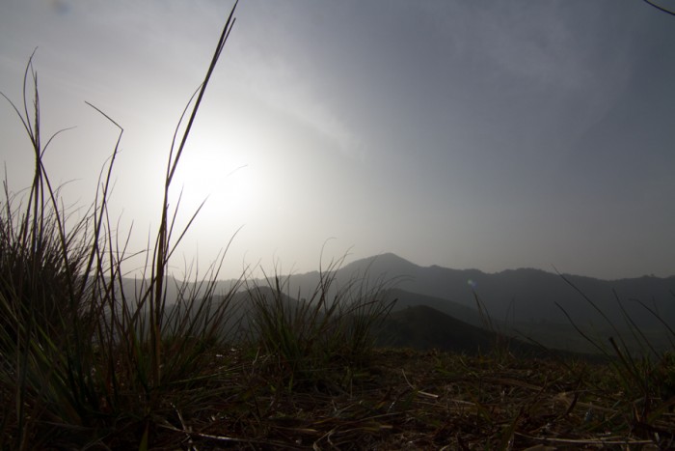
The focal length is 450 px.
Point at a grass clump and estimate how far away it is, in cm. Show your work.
Pixel: (318, 325)
Edges: (249, 339), (390, 310)
Size in the image = √((390 - 249)² + (339 - 310)²) = 144 px
Real size ≈ 50.0 cm
Distance = focal length × real size / size in the image = 450 × 50.0 / 144 = 156.2 cm
